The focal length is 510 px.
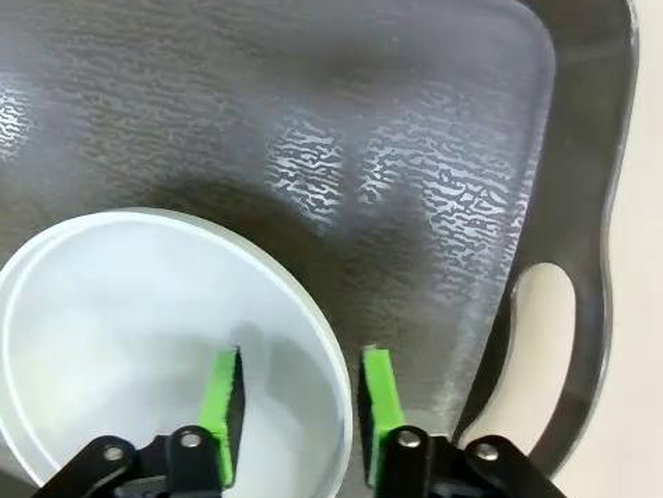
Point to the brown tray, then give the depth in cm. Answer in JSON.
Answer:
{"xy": [259, 101], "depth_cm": 16.0}

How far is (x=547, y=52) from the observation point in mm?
151

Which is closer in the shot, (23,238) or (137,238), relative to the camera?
(137,238)

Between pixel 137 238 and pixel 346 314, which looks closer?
pixel 137 238

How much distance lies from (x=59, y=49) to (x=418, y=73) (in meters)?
0.130

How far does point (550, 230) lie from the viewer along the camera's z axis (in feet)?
0.513

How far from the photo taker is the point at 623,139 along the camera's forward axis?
0.133m

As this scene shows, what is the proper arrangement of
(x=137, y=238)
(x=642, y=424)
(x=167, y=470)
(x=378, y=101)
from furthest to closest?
1. (x=642, y=424)
2. (x=378, y=101)
3. (x=137, y=238)
4. (x=167, y=470)

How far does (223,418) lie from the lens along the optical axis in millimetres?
114

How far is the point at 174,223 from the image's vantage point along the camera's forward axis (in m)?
0.121

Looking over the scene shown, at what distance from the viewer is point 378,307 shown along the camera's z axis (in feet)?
0.571

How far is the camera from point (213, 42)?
0.156m

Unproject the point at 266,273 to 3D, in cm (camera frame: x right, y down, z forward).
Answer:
(-1.6, 0.6, 12.2)

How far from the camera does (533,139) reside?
0.520 feet

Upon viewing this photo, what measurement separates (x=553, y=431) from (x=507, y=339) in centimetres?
3.8

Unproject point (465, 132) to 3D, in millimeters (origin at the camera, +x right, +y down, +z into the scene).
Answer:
(44, -38, 159)

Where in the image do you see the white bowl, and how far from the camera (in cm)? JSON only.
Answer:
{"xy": [104, 354], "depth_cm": 15.3}

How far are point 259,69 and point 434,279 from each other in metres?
0.091
